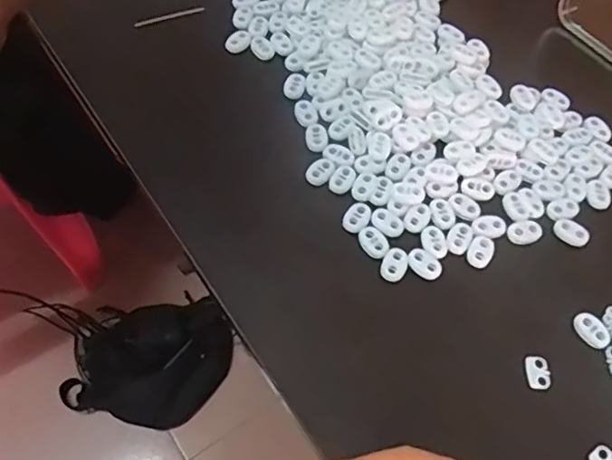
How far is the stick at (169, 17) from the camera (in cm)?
45.4
